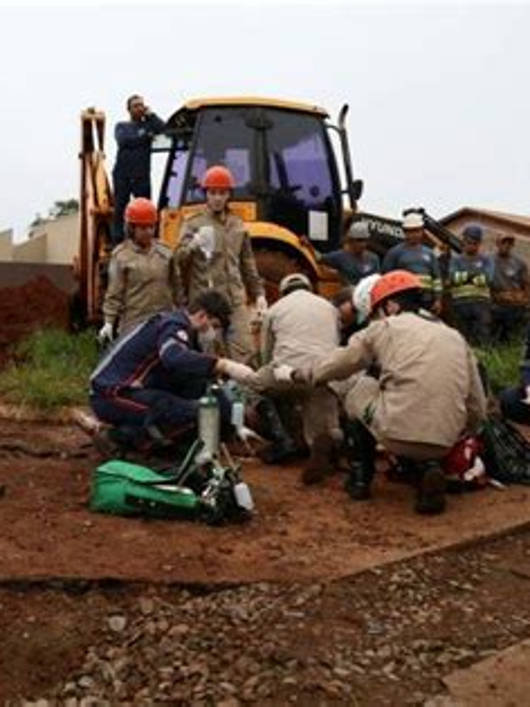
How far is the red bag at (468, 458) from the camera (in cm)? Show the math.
Edges: (466, 435), (466, 488)
Physical size ≈ 29.2 cm
Size in pixels = 488 − 435 = 53 px
Focal length ≈ 950 px
Depth = focal length × physical size / size in pixels = 950 × 29.2 / 53 = 523.4 cm
